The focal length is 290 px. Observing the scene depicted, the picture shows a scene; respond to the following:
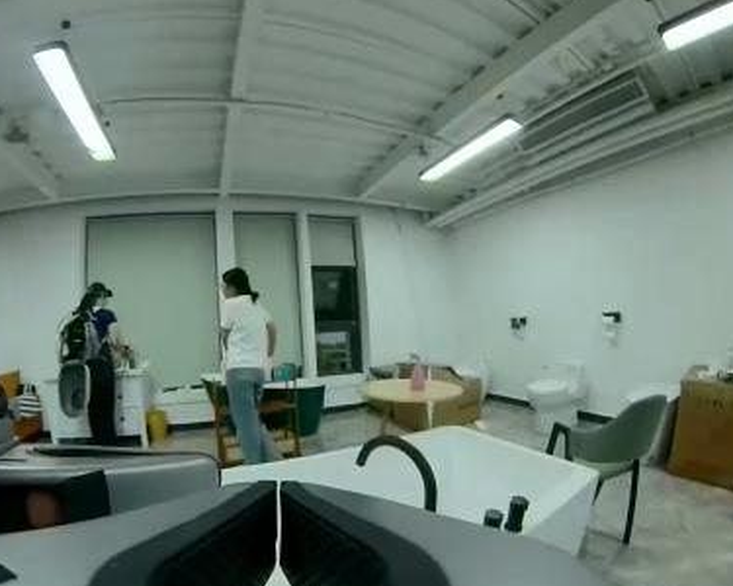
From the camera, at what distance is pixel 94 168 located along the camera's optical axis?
2.05 meters

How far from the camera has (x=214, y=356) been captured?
2849 millimetres

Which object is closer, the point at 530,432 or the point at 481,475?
the point at 481,475

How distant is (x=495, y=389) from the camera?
375.4 cm

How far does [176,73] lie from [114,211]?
6.058 ft

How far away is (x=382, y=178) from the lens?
10.661ft

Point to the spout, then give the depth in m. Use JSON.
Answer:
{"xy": [421, 461], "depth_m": 0.508}

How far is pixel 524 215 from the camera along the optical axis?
3.50 meters

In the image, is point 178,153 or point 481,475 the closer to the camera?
point 481,475

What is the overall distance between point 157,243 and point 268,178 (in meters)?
1.45

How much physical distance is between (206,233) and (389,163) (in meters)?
2.14

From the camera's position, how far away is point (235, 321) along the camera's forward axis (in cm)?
179.7

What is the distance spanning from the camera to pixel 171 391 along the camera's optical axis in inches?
97.77

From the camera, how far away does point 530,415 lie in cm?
304.2

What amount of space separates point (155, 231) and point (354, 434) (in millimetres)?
3066

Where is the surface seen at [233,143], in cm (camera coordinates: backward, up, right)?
(-217.8, 127.7, -102.9)

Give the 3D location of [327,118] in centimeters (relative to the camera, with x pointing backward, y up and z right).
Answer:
(-241.0, 151.9, -27.3)

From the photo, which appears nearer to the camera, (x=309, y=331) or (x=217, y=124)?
(x=217, y=124)
